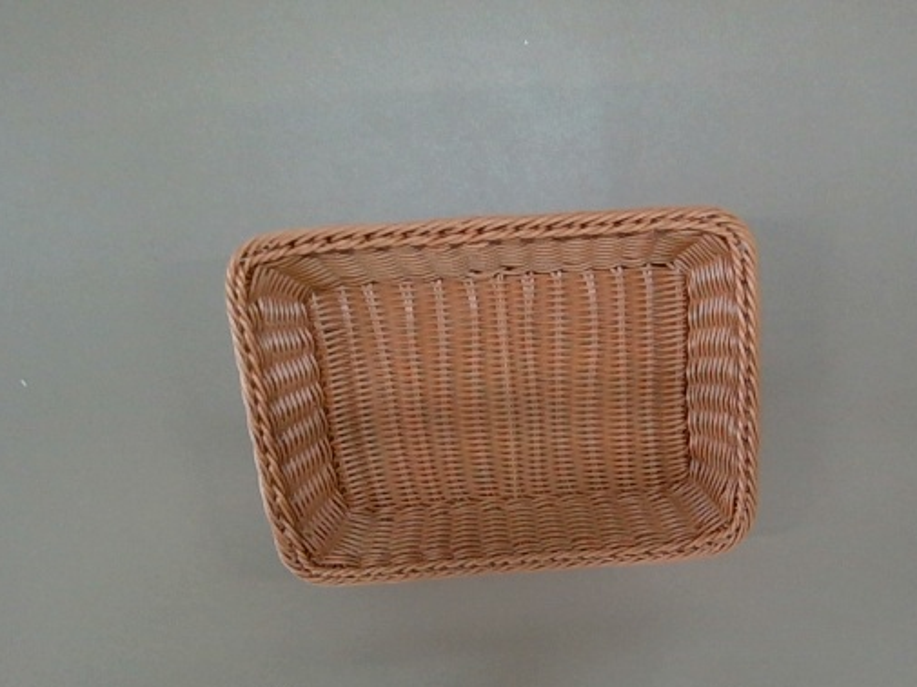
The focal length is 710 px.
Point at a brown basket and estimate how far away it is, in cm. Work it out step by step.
Location: (482, 395)
Endpoints: (247, 411), (756, 379)
Size in pixels = √((756 - 247)² + (411 - 379)²) = 510 px
True size ≈ 34.2 cm
Depth = focal length · true size / size in pixels = 710 · 34.2 / 510 = 47.6 cm
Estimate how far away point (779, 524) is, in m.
0.58
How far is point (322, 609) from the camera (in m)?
0.57
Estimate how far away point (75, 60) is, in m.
0.46
